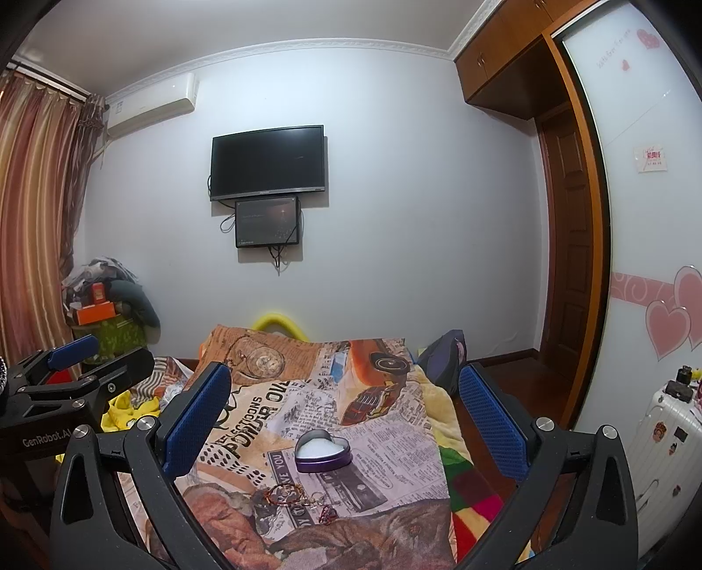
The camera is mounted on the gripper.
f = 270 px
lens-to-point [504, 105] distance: 1.42 m.
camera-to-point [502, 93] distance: 1.26 m.
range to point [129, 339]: 1.40 m.
